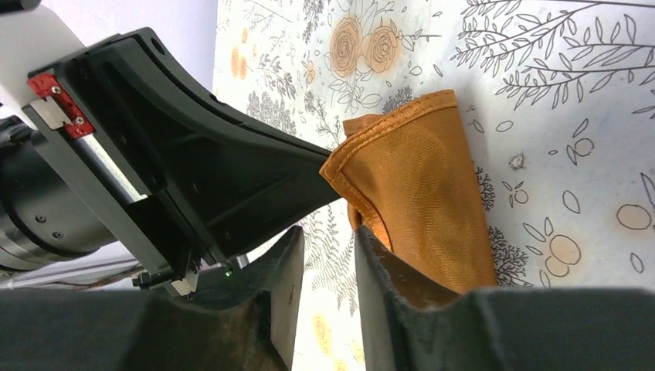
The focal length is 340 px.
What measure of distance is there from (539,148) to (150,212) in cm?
15.6

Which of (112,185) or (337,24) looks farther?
(337,24)

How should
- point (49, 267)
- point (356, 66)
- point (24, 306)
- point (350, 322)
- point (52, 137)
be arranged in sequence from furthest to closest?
point (49, 267)
point (350, 322)
point (356, 66)
point (52, 137)
point (24, 306)

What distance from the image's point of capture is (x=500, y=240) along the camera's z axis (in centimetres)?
14.3

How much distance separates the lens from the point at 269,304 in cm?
6.8

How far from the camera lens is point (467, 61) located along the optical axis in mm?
149

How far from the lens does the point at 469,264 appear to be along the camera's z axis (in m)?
0.145

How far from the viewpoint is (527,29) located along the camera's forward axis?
12.6cm

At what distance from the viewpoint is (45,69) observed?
10.7 centimetres

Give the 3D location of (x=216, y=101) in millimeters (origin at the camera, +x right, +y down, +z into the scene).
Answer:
(-54, -41, 157)

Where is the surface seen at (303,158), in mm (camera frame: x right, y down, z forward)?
(-13, -14, 157)

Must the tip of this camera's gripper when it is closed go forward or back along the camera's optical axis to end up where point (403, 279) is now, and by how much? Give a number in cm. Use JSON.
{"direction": "back", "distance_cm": 6.5}

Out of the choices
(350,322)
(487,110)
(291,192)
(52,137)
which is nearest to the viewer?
(52,137)

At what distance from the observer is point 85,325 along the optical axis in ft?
0.105

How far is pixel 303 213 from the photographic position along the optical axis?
0.171 metres

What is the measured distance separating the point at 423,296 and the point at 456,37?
0.130 m

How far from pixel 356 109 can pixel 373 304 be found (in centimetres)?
16.7

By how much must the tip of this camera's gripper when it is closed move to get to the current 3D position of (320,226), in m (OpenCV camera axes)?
(-0.008, 0.013, 0.134)

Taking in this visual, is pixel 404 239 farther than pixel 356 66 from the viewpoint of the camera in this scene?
No

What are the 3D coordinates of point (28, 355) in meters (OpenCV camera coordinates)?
(-0.028, 0.015, 0.031)

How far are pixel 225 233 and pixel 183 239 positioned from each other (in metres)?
0.018

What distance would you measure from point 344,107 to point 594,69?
15.1cm

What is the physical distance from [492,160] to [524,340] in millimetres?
126

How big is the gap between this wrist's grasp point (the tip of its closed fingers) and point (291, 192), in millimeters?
29

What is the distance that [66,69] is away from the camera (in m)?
0.100

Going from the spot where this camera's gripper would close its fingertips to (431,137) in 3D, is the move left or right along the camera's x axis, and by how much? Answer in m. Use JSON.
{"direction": "right", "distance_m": 0.045}

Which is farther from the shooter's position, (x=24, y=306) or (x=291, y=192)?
(x=291, y=192)
